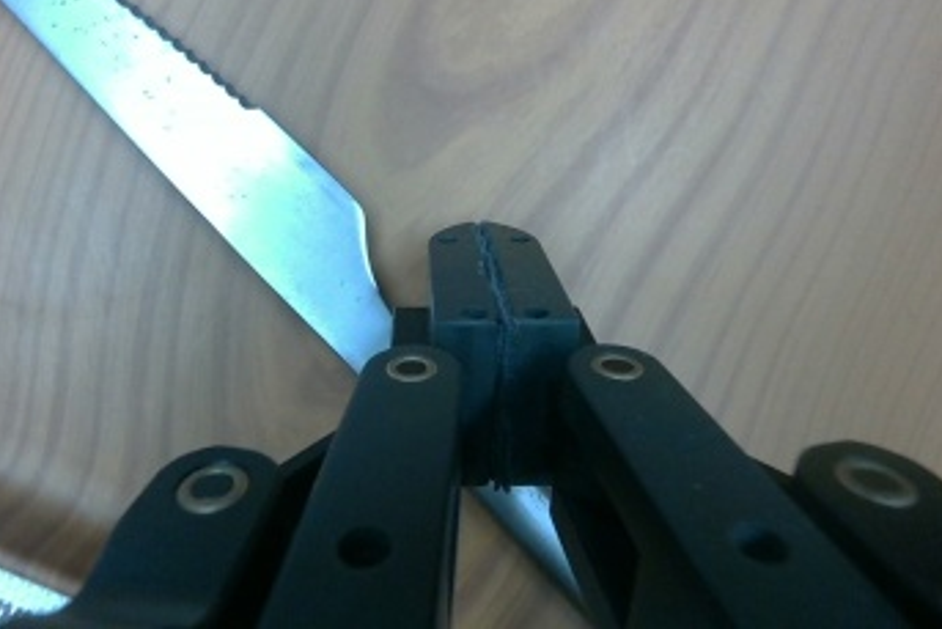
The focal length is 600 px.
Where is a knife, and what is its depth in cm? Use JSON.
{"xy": [237, 177], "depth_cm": 10.8}
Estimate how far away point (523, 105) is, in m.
0.11
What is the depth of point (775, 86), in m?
0.12
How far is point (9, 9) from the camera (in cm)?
10.6
